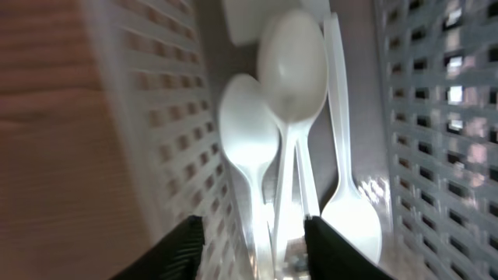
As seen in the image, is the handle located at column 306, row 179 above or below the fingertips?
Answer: Above.
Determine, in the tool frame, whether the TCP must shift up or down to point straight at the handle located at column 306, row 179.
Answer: Down.
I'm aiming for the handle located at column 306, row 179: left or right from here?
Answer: Right.
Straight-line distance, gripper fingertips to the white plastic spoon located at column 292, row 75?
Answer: About 8.8 cm.
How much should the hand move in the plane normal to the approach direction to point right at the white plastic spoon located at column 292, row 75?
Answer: Right: 2.4 cm and up: 4.3 cm.
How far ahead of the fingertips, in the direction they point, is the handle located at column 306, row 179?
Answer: About 6.9 cm.
